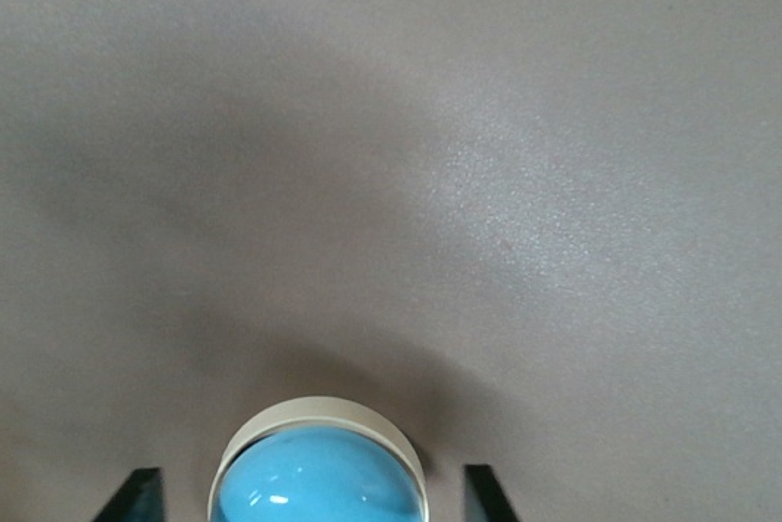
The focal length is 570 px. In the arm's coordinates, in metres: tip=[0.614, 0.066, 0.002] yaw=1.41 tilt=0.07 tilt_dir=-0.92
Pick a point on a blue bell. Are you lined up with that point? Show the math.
Blue bell: at (316, 513)
Going straight down, the gripper lands at: (312, 481)
Gap right in the image: about 0.004 m
Gap up in the image: about 0.007 m (measured parallel to the ground, though from here the point appears below the landing spot)
Image right, in the arm's axes = (cos(yaw), sin(yaw)) = (cos(1.41), sin(1.41)) = (0.160, 0.987)
Image up, in the arm's axes = (-sin(yaw), cos(yaw)) = (-0.987, 0.160)
Move = gap right * image right + gap up * image up = 0.004 * (0.160, 0.987) + 0.007 * (-0.987, 0.160) = (-0.006, 0.005) m
Target = tip + move = (0.614, 0.066) + (-0.006, 0.005) = (0.608, 0.071) m
Length of the move = sqrt((-0.006)^2 + 0.005^2) = 0.008 m
Lined up (within 0.02 m)? 0.008 < 0.02, so yes
